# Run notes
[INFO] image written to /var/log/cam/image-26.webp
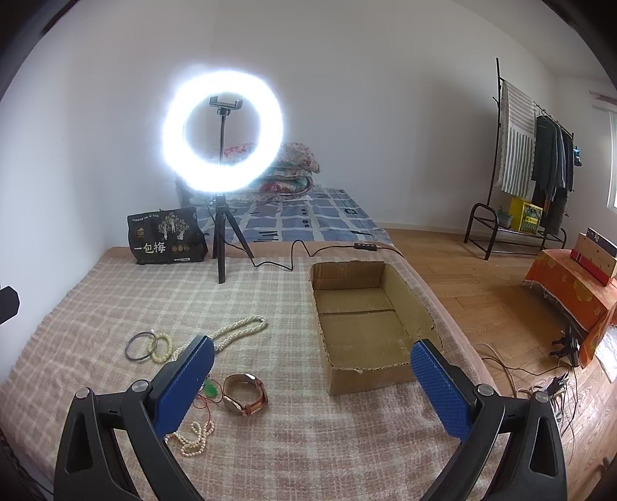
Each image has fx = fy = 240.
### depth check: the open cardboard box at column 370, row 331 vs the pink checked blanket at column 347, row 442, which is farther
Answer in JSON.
{"answer": "open cardboard box"}

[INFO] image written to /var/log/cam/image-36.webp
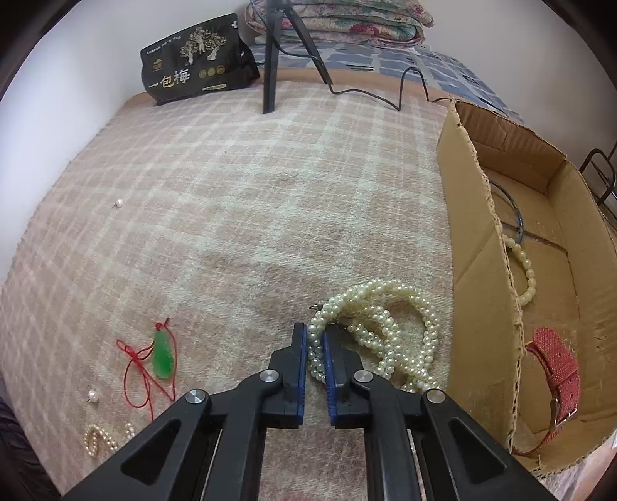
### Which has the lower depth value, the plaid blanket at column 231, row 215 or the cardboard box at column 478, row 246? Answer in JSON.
{"answer": "cardboard box"}

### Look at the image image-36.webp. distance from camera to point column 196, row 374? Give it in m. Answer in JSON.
{"answer_m": 0.113}

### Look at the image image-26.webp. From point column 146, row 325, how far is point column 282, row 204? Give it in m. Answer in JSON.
{"answer_m": 0.967}

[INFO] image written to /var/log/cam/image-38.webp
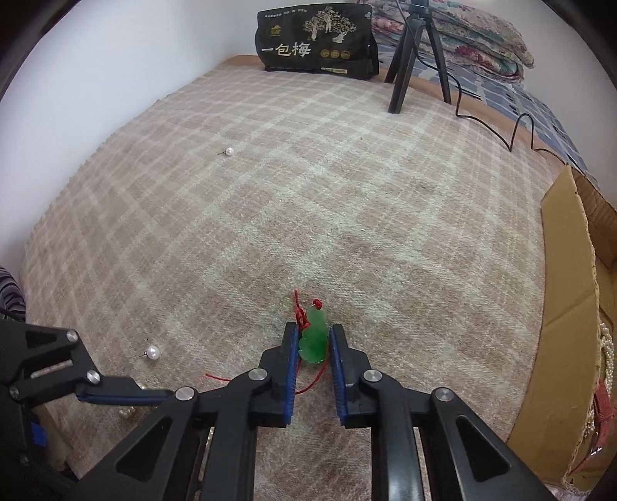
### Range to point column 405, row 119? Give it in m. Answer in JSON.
{"answer_m": 0.223}

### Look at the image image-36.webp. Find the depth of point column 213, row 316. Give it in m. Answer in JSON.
{"answer_m": 0.128}

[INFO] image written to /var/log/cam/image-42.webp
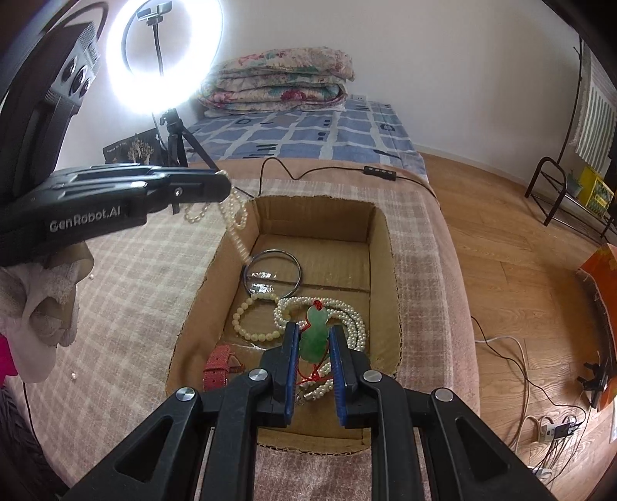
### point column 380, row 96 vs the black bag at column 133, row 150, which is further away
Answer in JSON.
{"answer": "point column 380, row 96"}

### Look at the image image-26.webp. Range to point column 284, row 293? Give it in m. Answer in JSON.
{"answer_m": 0.495}

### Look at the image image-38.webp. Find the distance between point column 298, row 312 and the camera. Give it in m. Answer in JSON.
{"answer_m": 0.126}

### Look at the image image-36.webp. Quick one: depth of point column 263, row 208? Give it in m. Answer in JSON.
{"answer_m": 0.165}

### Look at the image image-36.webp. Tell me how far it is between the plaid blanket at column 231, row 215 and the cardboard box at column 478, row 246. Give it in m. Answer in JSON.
{"answer_m": 0.159}

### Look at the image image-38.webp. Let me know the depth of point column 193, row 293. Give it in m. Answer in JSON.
{"answer_m": 0.138}

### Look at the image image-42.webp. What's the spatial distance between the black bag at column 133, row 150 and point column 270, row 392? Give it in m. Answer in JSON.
{"answer_m": 0.620}

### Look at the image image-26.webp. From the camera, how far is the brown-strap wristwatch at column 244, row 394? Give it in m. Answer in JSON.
{"answer_m": 0.281}

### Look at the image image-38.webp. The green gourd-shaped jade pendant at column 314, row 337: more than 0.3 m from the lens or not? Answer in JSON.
{"answer": false}

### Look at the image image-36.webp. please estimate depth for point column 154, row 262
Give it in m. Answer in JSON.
{"answer_m": 0.148}

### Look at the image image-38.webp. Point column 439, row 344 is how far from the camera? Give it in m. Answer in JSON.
{"answer_m": 0.113}

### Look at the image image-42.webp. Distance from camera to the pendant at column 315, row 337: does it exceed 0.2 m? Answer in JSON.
{"answer": false}

